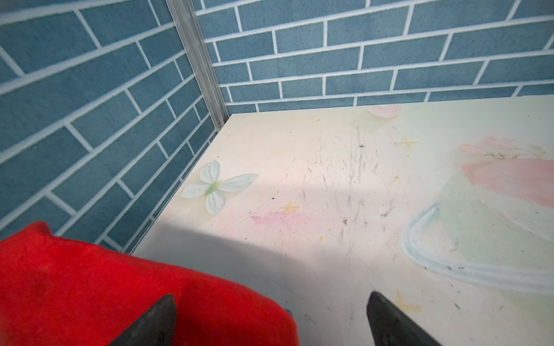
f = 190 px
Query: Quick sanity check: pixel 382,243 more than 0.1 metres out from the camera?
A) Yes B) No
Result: A
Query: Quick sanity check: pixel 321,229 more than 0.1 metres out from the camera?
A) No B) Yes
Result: B
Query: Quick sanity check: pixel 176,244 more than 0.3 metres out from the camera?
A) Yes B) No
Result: B
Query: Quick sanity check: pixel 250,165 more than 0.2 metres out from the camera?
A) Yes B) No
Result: A
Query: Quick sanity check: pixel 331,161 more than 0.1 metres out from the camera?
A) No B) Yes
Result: B
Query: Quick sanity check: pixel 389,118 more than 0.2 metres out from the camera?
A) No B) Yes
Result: B
